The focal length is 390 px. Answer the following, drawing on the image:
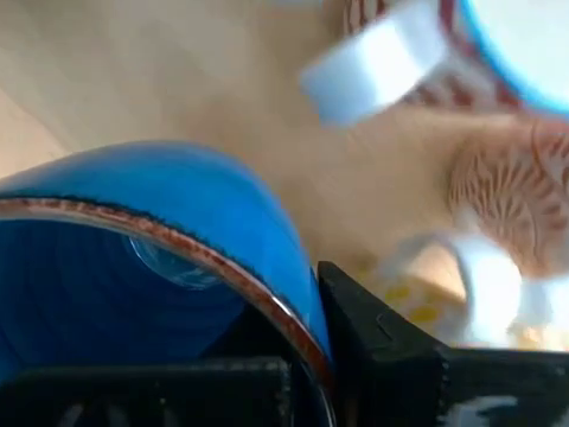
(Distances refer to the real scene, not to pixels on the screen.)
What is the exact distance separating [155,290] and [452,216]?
0.511ft

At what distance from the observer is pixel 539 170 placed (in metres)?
0.139

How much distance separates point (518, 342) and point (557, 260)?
31 millimetres

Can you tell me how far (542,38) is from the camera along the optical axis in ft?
0.296

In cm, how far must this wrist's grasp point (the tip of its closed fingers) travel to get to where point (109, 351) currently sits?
6.6

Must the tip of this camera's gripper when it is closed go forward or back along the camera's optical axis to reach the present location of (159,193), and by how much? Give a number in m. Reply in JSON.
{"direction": "back", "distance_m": 0.045}

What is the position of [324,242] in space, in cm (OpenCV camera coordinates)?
(2.0, 1.5, 20.2)

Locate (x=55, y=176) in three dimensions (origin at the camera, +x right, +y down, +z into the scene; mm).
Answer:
(-38, -6, 62)

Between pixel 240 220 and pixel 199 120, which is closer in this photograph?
pixel 240 220

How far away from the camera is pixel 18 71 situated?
6.28 inches

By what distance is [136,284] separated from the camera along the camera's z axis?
140 millimetres

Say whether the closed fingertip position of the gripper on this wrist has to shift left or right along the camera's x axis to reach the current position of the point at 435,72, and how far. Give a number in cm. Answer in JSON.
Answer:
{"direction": "right", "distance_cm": 3.4}

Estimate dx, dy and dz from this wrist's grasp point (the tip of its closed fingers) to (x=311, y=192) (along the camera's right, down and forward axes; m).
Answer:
(0.007, -0.029, 0.085)

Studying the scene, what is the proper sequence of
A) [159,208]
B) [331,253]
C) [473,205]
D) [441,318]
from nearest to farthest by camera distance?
[159,208], [441,318], [473,205], [331,253]

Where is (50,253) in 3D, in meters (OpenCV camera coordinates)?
(-0.069, 0.012, 0.110)

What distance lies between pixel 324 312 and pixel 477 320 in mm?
57

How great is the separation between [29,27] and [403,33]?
0.155 metres

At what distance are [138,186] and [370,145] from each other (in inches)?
5.91

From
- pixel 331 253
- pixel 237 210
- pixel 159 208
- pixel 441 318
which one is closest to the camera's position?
pixel 159 208

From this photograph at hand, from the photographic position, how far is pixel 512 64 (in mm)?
88

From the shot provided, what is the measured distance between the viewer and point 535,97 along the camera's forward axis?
90mm

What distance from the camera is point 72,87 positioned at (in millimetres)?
165

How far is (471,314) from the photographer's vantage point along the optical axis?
0.115m

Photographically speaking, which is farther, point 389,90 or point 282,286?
point 389,90

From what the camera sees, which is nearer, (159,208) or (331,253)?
(159,208)

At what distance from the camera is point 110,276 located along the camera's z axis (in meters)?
0.132
